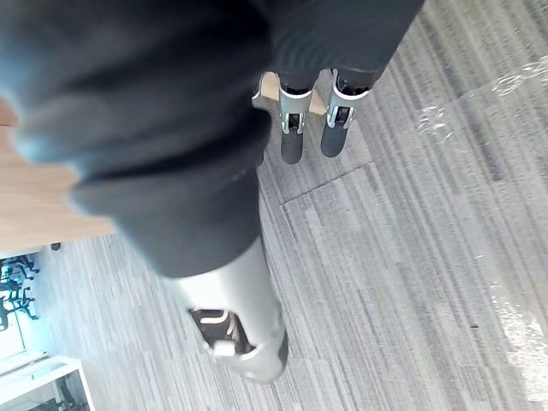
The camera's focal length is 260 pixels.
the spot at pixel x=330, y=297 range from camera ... 0.75 m
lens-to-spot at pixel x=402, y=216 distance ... 0.58 m
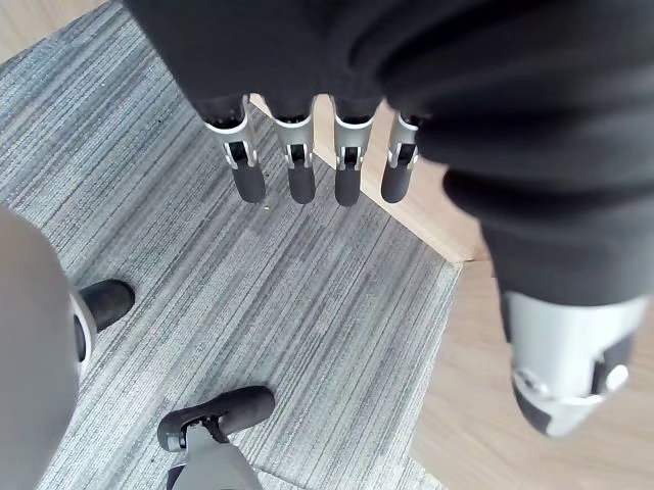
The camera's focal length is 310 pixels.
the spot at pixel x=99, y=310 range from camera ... 0.45 m
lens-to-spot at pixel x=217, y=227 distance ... 0.58 m
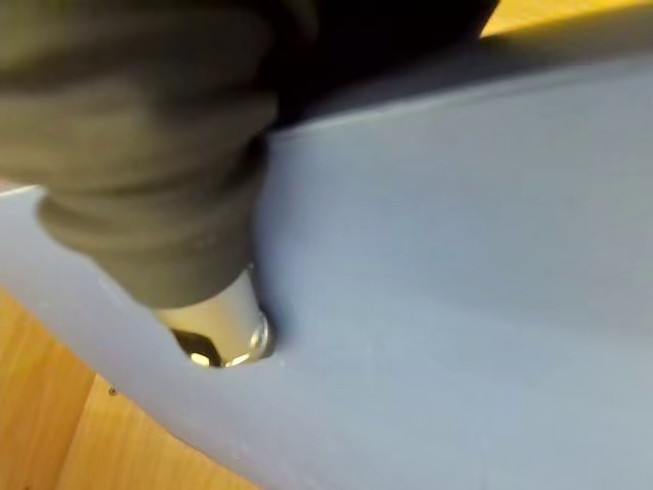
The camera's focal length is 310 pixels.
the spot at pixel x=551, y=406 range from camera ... 0.07 m
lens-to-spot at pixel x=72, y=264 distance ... 0.12 m
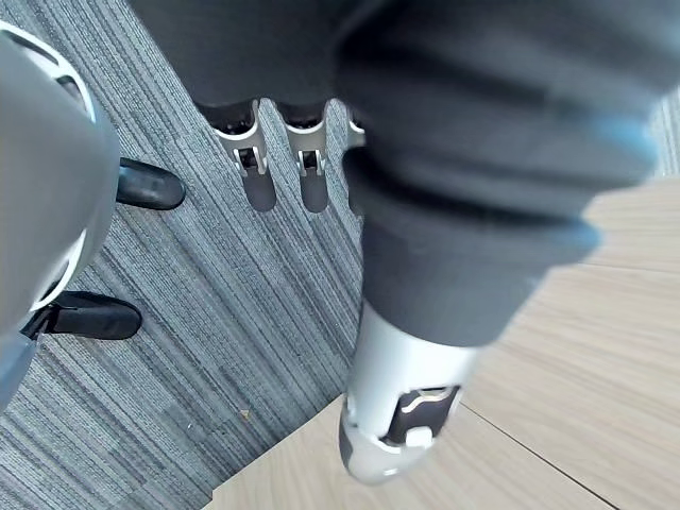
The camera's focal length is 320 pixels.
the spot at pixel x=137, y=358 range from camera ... 0.55 m
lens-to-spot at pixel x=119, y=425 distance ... 0.55 m
